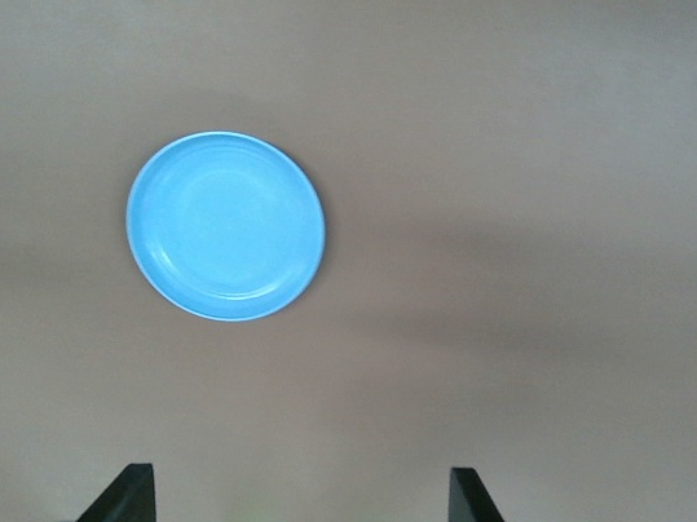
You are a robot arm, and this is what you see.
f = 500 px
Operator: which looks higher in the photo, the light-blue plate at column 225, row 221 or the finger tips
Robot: The light-blue plate at column 225, row 221 is higher in the photo.
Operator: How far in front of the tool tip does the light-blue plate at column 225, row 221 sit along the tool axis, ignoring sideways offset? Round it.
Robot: Something like 15 inches.
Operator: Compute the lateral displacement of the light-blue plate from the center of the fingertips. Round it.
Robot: Should be 4 inches to the left.
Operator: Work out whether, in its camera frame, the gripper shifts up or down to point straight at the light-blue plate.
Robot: Shift up.
